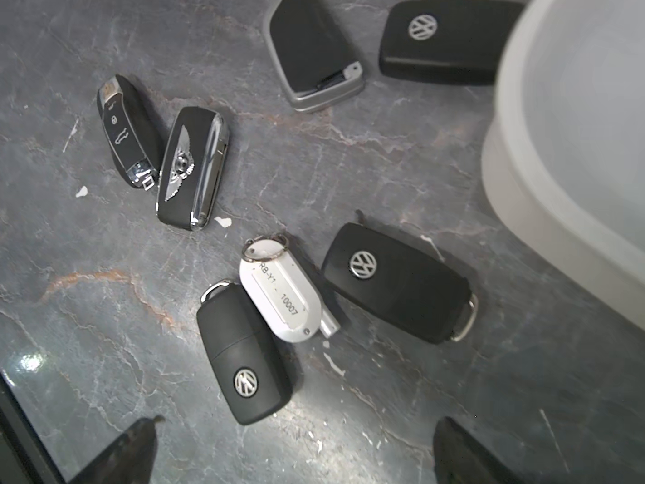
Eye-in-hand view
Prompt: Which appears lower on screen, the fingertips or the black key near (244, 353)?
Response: the fingertips

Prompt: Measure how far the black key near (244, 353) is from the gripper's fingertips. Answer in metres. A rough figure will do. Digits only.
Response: 0.06

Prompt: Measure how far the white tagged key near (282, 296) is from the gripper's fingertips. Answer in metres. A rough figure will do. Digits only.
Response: 0.07

